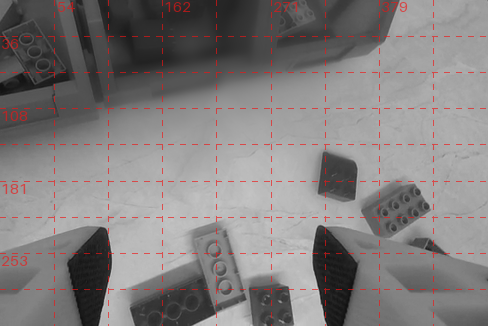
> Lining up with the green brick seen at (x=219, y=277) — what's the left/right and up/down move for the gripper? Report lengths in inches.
0.3 right; 7.5 down
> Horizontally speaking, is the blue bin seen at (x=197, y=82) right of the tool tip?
no
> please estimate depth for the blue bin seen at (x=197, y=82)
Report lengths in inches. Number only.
13.1
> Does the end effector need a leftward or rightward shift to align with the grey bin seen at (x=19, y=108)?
left
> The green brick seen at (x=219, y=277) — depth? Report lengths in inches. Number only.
12.0
